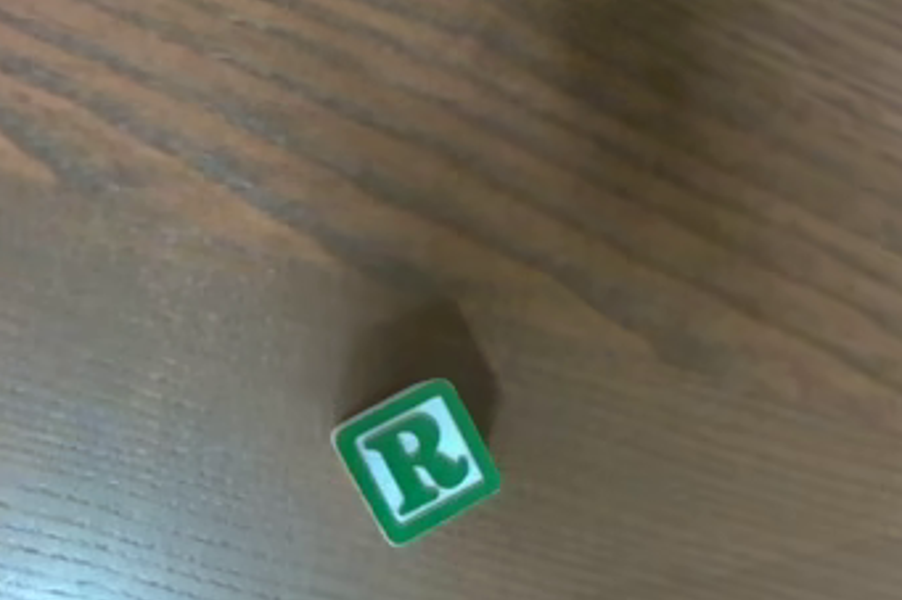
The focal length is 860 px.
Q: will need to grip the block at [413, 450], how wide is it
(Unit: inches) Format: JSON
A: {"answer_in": 1.1}
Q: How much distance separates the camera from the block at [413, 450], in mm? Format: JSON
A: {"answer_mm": 194}
